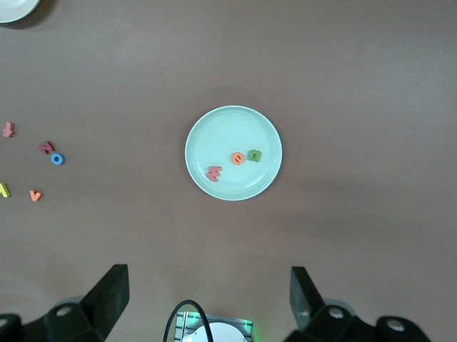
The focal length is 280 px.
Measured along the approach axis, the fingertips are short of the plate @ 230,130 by 421 mm.
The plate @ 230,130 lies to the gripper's right.
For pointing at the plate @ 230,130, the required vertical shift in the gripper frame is up.
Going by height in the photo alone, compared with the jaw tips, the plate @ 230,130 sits higher.
